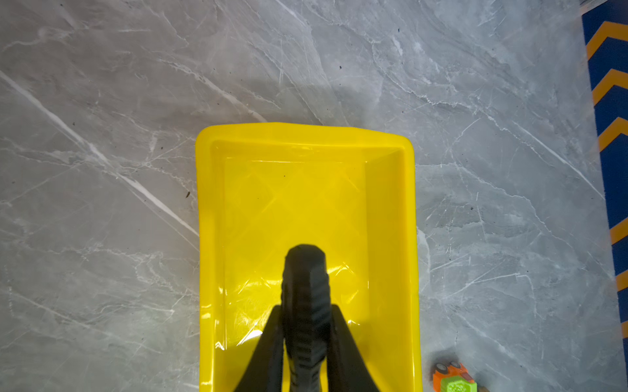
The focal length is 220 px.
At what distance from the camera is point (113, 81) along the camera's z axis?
0.209 metres

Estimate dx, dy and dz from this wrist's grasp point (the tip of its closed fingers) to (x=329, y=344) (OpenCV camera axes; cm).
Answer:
(0.6, -0.4, -2.3)

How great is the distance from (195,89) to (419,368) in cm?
32.3

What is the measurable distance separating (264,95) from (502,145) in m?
0.350

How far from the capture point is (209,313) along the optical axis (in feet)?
0.499

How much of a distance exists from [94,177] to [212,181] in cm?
13.6

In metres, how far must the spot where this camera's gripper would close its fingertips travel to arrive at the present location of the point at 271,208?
0.149

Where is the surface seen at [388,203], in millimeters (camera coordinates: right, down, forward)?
(78, 9, 217)

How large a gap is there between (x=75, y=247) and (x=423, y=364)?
39.7 cm

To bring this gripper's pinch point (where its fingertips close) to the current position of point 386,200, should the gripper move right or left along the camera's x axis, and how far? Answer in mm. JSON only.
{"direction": "right", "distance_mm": 77}

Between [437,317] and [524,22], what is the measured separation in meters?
0.447

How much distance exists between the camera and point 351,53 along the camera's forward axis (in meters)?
0.272

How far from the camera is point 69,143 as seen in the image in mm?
198

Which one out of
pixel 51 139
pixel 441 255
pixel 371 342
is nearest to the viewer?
pixel 51 139

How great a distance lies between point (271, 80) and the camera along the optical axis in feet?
0.807

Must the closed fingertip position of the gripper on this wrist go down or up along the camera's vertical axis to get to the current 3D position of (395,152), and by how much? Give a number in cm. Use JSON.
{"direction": "up", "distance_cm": 8.6}

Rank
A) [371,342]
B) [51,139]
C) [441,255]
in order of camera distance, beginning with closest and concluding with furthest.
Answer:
1. [51,139]
2. [371,342]
3. [441,255]

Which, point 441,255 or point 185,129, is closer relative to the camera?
point 185,129

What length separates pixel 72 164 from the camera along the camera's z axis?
19.8 centimetres

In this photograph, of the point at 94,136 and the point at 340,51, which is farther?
the point at 340,51

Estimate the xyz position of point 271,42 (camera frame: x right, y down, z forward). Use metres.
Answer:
(-0.042, -0.159, 0.248)

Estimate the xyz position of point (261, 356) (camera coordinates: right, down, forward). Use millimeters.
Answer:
(-14, 44, 63)

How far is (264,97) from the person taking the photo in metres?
0.243

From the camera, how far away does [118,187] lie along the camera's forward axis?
0.206m

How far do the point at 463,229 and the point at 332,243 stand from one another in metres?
0.195

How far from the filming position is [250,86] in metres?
0.240

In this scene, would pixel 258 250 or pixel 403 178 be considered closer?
pixel 403 178
